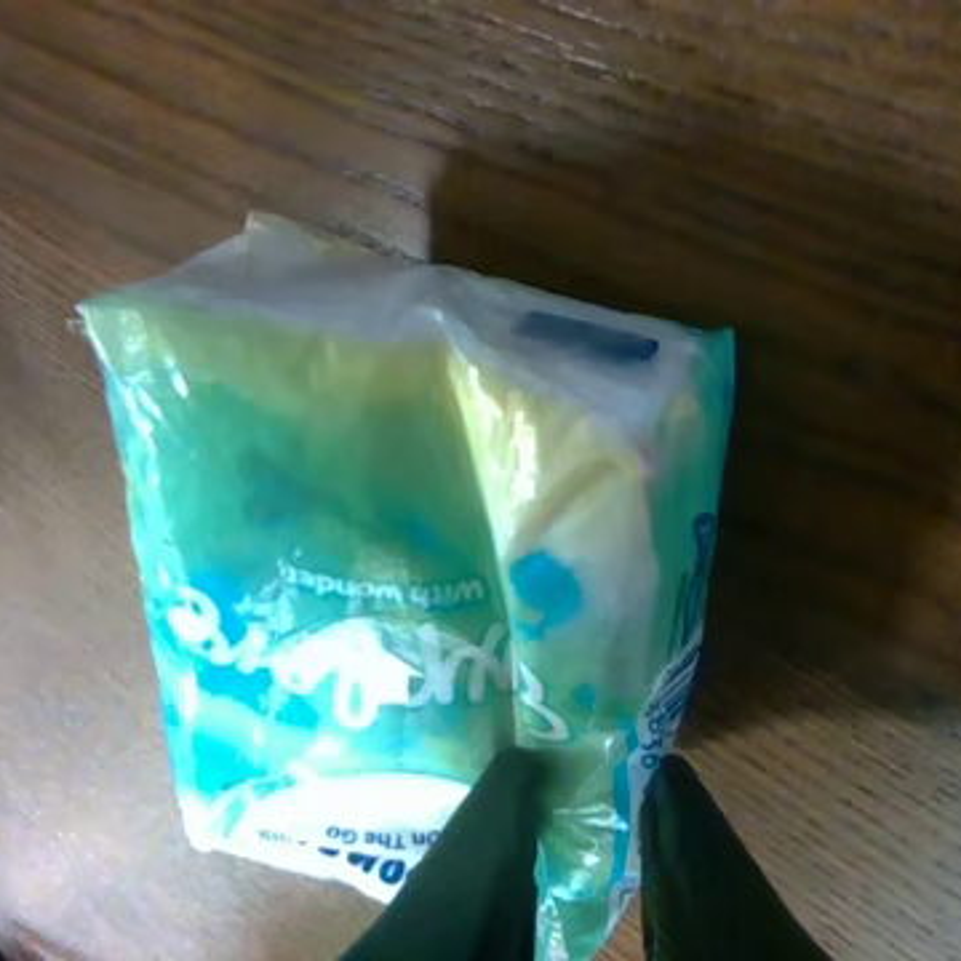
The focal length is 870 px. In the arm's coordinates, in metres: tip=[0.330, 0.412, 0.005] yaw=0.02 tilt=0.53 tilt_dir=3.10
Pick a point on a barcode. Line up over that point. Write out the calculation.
Barcode: pixel (679, 666)
Where the gripper would land: (642, 726)
Gap right in the image ~ 0.010 m
Gap up in the image ~ 0.021 m
Image right, in the arm's axes = (cos(yaw), sin(yaw)) = (cos(0.02), sin(0.02)) = (1.000, 0.020)
Image up, in the arm's axes = (-sin(yaw), cos(yaw)) = (-0.020, 1.000)
Move = gap right * image right + gap up * image up = 0.010 * (1.000, 0.020) + 0.021 * (-0.020, 1.000) = (0.010, 0.021) m
Goal = tip + move = (0.330, 0.412) + (0.010, 0.021) = (0.340, 0.433) m
Length of the move = sqrt(0.010**2 + 0.021**2) = 0.023 m
Lined up before the move (within 0.02 m)? 0.023 >= 0.02, so no
